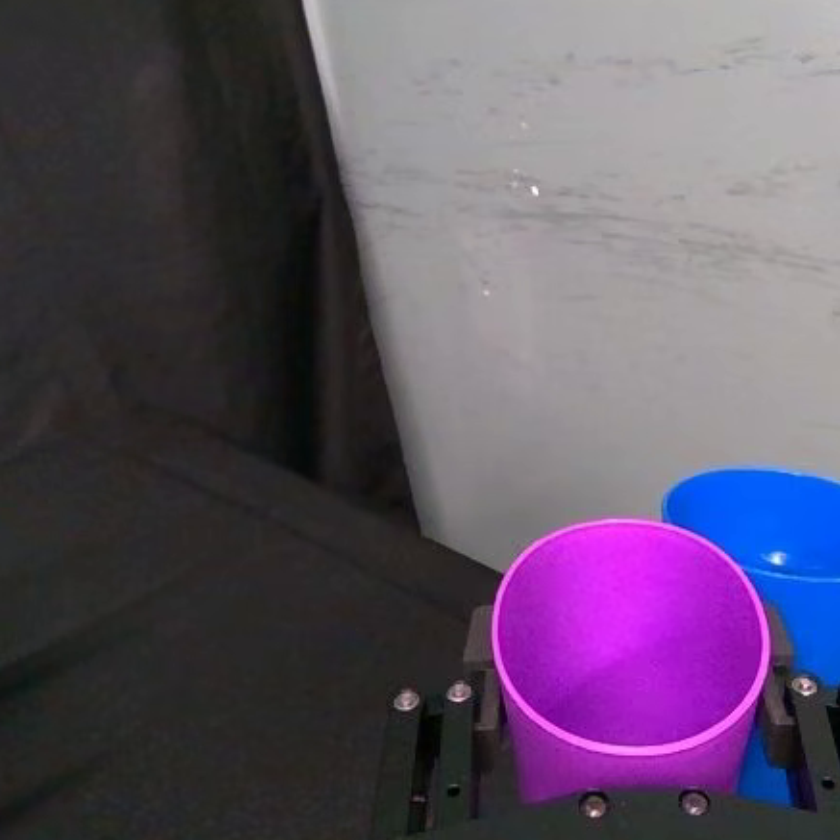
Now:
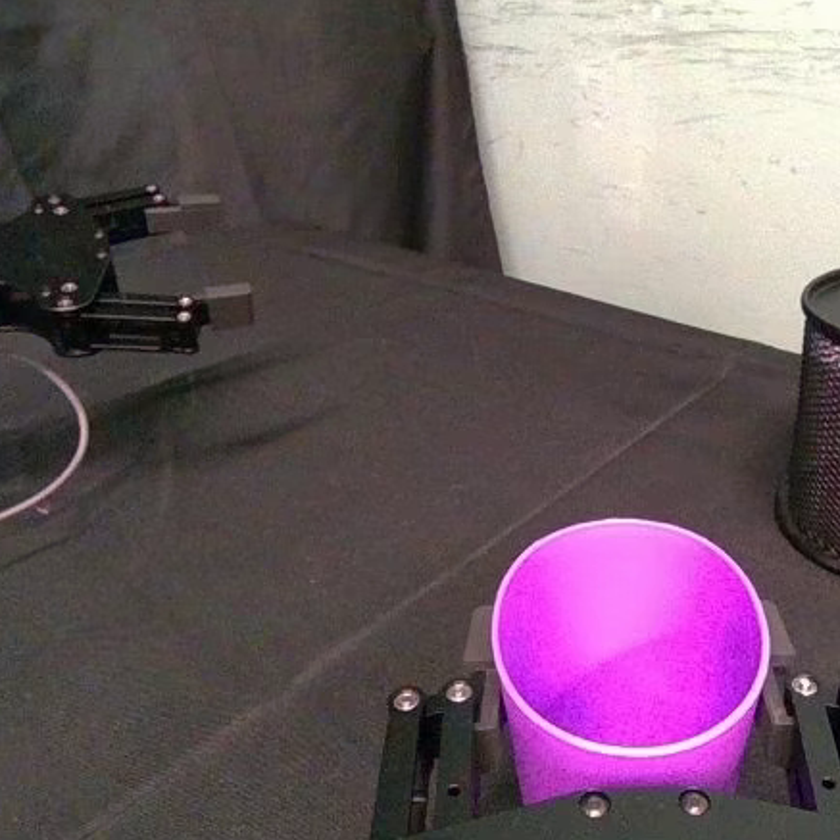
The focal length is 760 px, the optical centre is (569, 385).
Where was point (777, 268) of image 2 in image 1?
[672, 451]
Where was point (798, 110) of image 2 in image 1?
[680, 300]
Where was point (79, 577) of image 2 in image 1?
out of view
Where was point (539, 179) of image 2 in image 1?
[433, 339]
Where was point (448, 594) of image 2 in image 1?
out of view
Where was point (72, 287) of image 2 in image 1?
out of view
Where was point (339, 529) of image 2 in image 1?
out of view
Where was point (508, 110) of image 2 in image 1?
[399, 269]
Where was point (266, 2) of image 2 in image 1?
[120, 187]
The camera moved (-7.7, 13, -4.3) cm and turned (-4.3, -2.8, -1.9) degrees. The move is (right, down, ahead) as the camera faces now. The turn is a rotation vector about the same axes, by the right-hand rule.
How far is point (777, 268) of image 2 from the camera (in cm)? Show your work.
In image 1: (672, 451)
Lens distortion: small
Corrected for the turn = (672, 451) rotated by (4.3, 2.8, 1.9) degrees = (708, 398)
Disparity in y = 398 - 268 = 130 px
Pixels from centre = 398 - 385 = 13 px
Depth = (focal length * move down - pixels from centre * move ahead) / disparity = (760 * 13 - 13 * (-4.3)) / 130 = (9880 - (-55.9)) / 130 = 9935.9 / 130 = 76.4 cm
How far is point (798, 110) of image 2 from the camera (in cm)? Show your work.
In image 1: (680, 300)
Lens distortion: small
Corrected for the turn = (680, 300) rotated by (4.3, 2.8, 1.9) degrees = (723, 245)
Disparity in y = 245 - 110 = 135 px
Pixels from centre = 245 - 385 = -140 px
Depth = (focal length * move down - pixels from centre * move ahead) / disparity = (760 * 13 - (-140) * (-4.3)) / 135 = (9880 - 602) / 135 = 9278 / 135 = 68.7 cm
